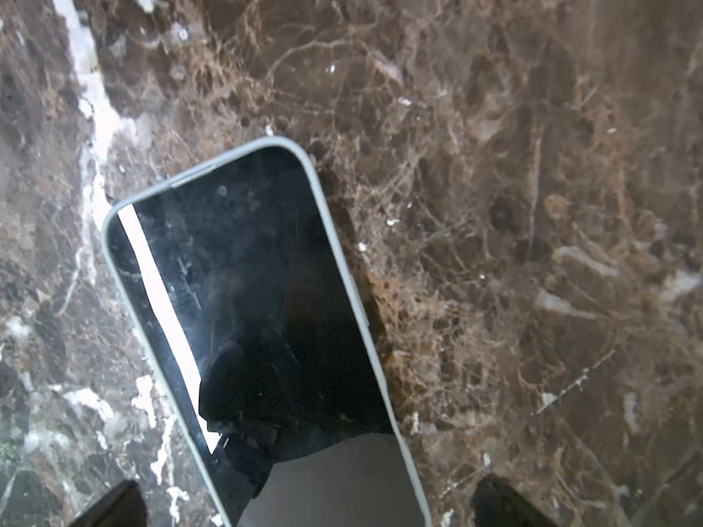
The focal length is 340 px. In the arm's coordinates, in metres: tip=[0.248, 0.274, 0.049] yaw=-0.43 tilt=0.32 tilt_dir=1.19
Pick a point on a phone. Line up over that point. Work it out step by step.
Phone: at (261, 344)
Where the gripper would land: (308, 430)
Gap right in the image ≈ -0.017 m
Gap up in the image ≈ 0.032 m
Image right, in the arm's axes = (cos(yaw), sin(yaw)) = (cos(-0.43), sin(-0.43)) = (0.909, -0.417)
Image up, in the arm's axes = (-sin(yaw), cos(yaw)) = (0.417, 0.909)
Move = gap right · image right + gap up · image up = -0.017 · (0.909, -0.417) + 0.032 · (0.417, 0.909) = (-0.002, 0.036) m
New position = tip + move = (0.248, 0.274) + (-0.002, 0.036) = (0.246, 0.310) m
Length of the move = √((-0.002)² + 0.036²) = 0.036 m
Lined up before the move (within 0.02 m)? 0.036 ≥ 0.02, so no
